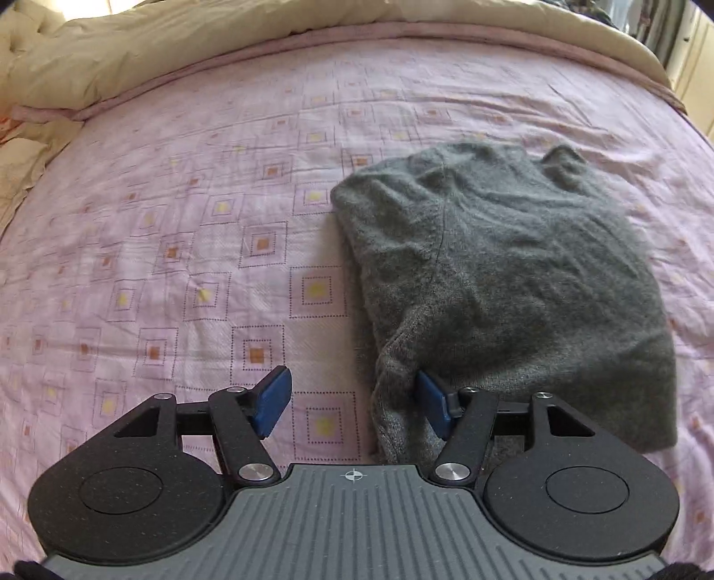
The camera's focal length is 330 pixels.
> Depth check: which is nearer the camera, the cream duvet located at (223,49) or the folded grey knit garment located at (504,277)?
The folded grey knit garment.
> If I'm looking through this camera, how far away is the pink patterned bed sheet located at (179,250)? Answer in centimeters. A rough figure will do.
25 centimeters.
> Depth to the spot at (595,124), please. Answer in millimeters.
304 millimeters.
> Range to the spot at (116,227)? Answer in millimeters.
268 millimeters.
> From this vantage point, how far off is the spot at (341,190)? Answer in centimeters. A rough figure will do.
22 centimeters.
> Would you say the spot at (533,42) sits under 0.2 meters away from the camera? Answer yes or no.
No.
